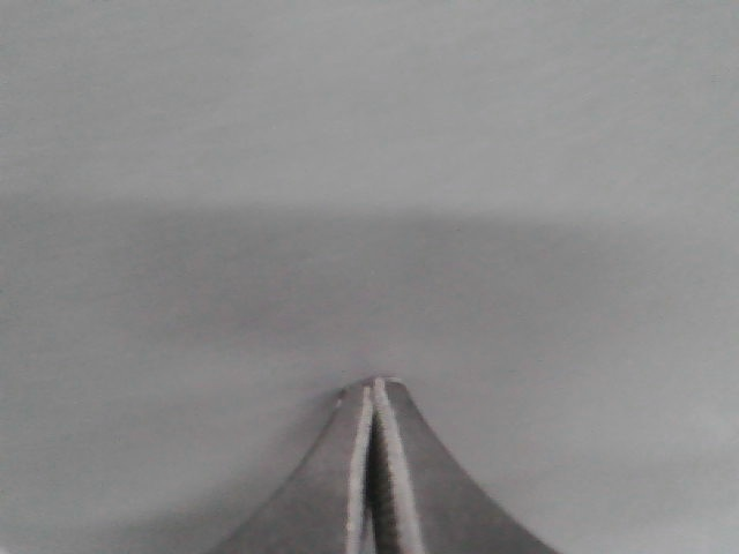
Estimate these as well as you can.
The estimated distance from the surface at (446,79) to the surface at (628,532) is 110 mm.
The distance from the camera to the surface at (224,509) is 104 mm.
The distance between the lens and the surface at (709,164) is 123 mm.
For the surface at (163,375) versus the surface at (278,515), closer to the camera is the surface at (278,515).
